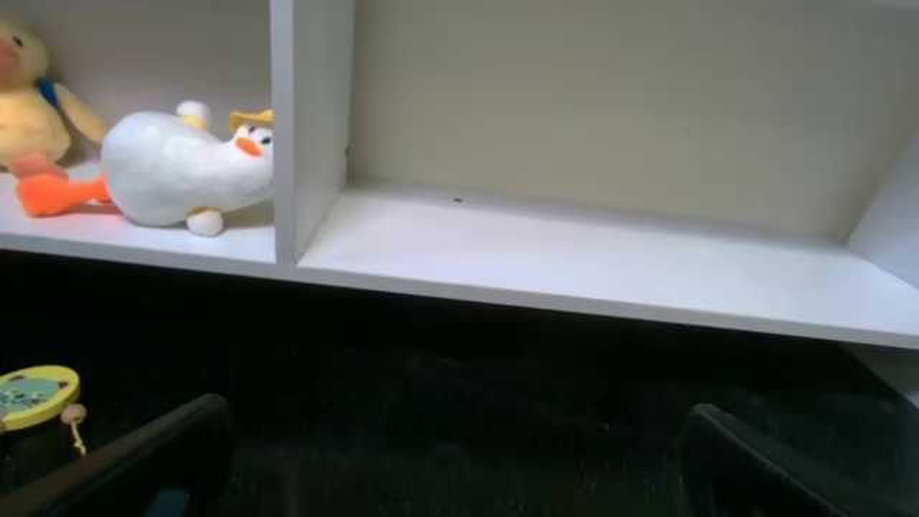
the yellow duck near column 26, row 94 offset from fingertips	336 mm left, then 18 mm up, then 298 mm forward
depth reading for the rattle near column 35, row 395	281 mm
the rattle near column 35, row 395 L-R distance from jaws	256 mm left
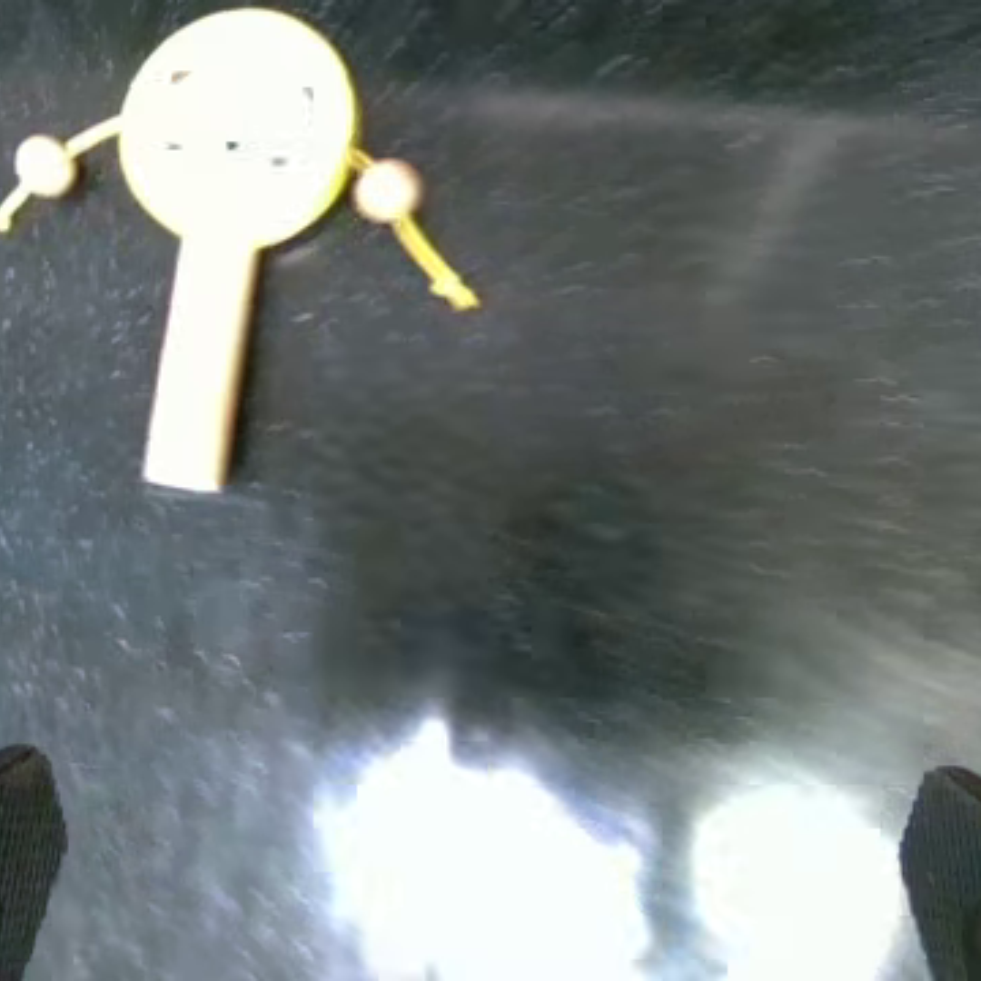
the small yellow rattle drum toy near column 222, row 203 offset from fingertips	57 mm left, then 40 mm up, then 118 mm forward
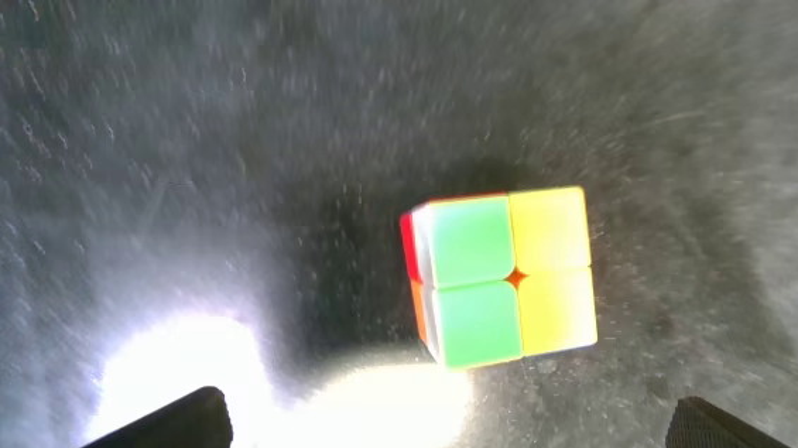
the cube near column 503, row 277 offset from fingertips	15 mm right, then 2 mm up, then 48 mm forward
